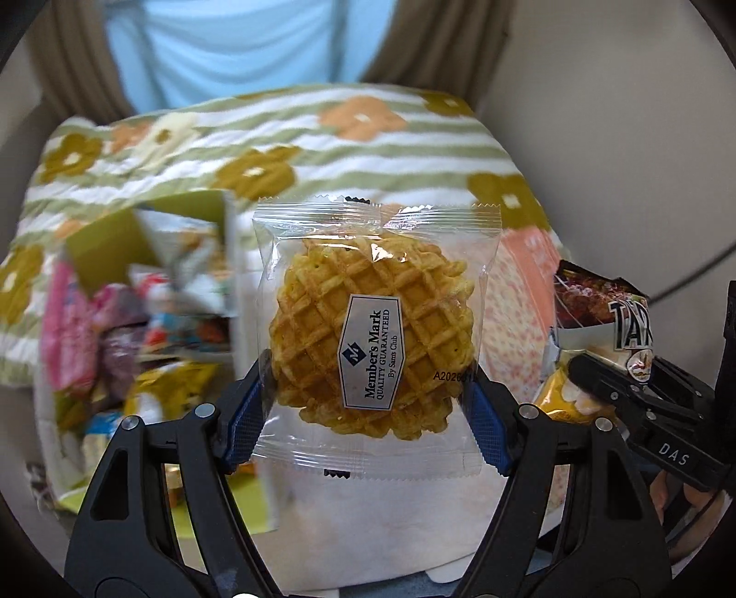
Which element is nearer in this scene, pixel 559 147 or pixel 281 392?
pixel 281 392

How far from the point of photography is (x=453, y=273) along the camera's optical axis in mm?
113

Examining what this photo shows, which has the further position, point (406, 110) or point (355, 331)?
point (406, 110)

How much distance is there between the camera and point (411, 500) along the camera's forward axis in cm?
25.4

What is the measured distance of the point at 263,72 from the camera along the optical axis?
1023 mm

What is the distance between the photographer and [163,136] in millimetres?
701

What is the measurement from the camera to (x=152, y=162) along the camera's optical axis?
0.69m

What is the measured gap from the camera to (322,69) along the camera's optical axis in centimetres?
109.8

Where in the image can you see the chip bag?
(603, 322)

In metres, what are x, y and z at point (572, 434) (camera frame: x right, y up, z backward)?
(0.064, -0.047, -0.062)

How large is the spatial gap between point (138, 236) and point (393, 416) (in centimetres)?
34.2

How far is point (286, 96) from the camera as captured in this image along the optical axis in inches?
34.18

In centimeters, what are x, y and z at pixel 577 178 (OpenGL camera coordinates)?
(69.5, 35.0, -70.6)

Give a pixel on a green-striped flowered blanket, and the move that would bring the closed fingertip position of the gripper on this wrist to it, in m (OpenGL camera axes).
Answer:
[285, 134], offset (-0.264, 0.513, -0.658)

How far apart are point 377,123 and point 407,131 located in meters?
0.11

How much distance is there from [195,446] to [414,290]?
90mm

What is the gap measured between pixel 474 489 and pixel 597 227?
82.7cm

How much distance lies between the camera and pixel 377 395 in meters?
0.10

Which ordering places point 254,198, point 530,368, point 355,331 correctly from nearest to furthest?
1. point 355,331
2. point 530,368
3. point 254,198

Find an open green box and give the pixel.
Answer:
(138,313)
